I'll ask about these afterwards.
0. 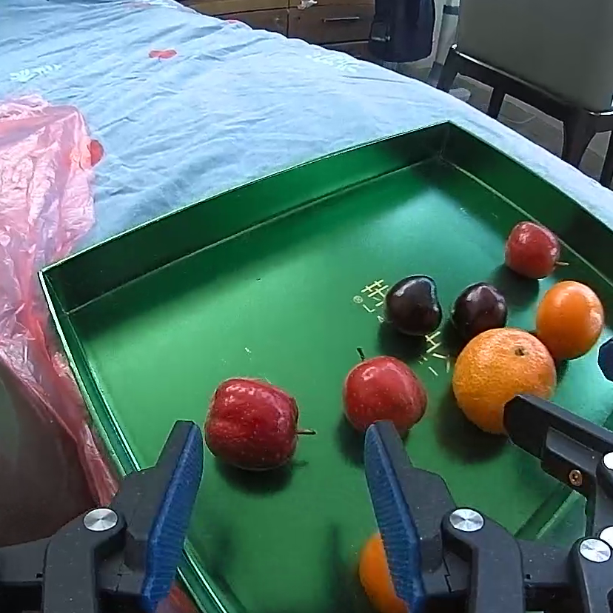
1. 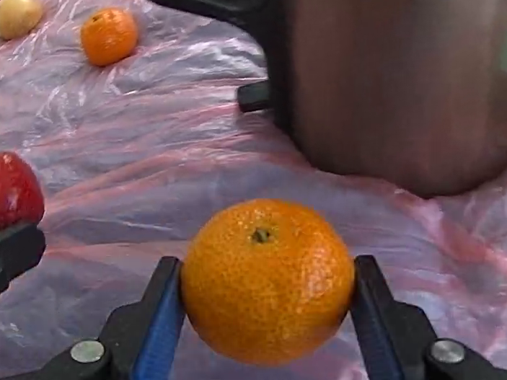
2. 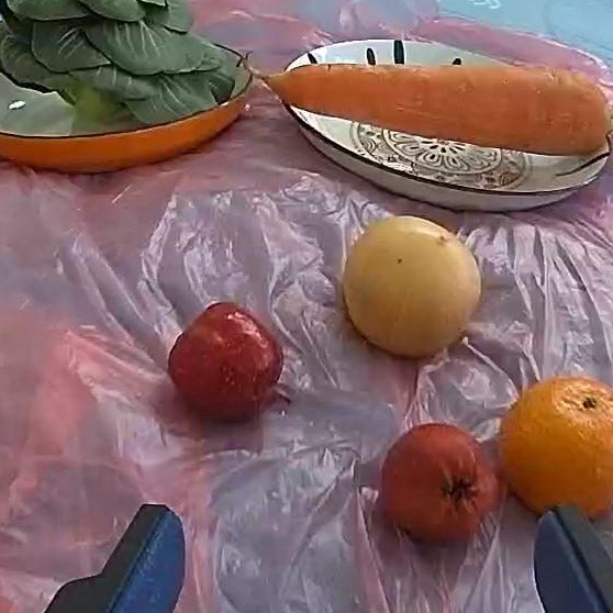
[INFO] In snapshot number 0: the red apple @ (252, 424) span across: 35mm
